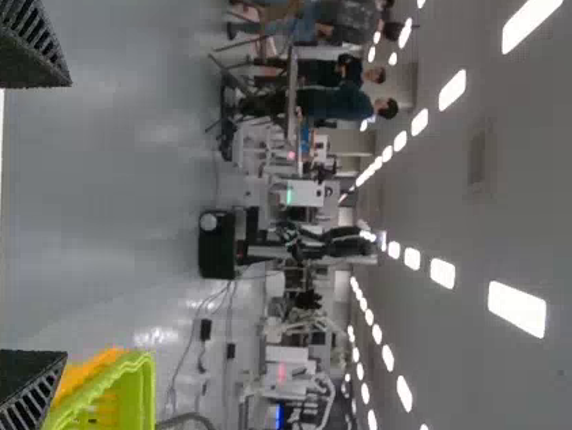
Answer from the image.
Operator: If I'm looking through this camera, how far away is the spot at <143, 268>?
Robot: That's 319.5 centimetres.
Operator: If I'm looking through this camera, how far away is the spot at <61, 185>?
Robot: That's 217.2 centimetres.
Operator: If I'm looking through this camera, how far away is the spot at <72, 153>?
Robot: That's 225.7 centimetres.
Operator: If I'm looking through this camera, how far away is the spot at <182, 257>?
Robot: That's 407.0 centimetres.
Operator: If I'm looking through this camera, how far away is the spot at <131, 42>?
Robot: That's 286.9 centimetres.
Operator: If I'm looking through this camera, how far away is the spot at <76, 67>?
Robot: That's 226.5 centimetres.
